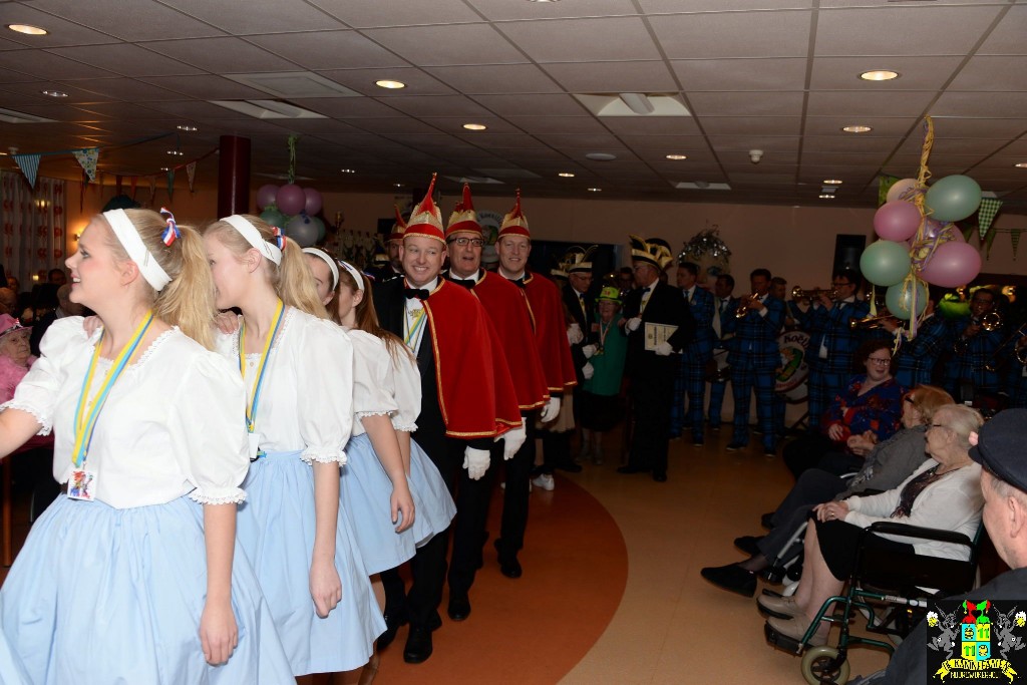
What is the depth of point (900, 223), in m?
4.902
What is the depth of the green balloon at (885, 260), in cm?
487.9
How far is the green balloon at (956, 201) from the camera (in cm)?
466.0
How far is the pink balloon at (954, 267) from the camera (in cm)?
474.2
